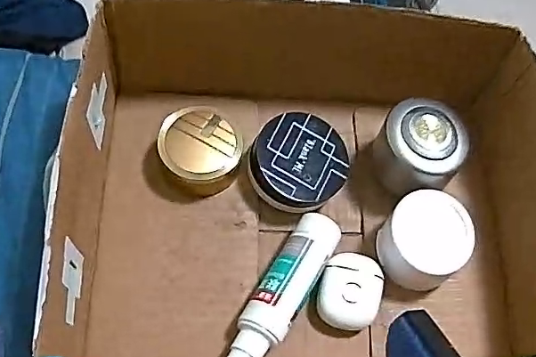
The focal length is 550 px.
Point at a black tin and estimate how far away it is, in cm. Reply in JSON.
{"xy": [297, 158], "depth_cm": 39.4}
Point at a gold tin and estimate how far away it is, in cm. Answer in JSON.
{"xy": [199, 147], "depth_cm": 40.2}
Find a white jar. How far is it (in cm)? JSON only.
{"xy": [425, 238], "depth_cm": 35.6}
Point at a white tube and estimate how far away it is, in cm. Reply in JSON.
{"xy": [282, 291], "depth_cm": 34.7}
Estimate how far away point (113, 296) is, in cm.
36.1
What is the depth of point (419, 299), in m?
0.361
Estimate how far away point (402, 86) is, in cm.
42.0
